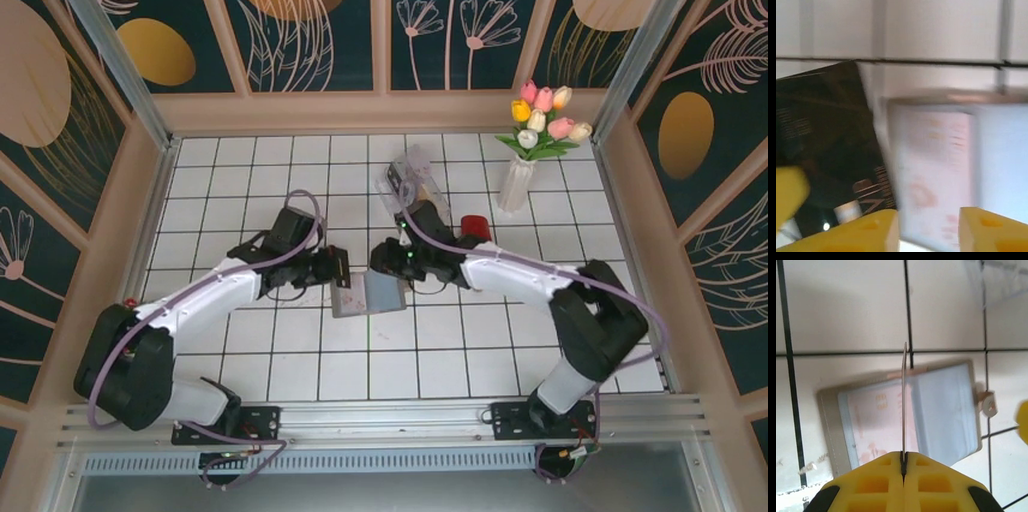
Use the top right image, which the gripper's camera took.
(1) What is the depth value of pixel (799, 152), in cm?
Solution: 15 cm
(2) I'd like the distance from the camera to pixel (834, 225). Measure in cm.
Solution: 16 cm
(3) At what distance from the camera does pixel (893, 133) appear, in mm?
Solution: 219 mm
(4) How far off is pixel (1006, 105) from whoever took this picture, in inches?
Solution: 6 in
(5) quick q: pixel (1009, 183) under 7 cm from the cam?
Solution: No
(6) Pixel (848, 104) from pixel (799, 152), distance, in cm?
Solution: 3 cm
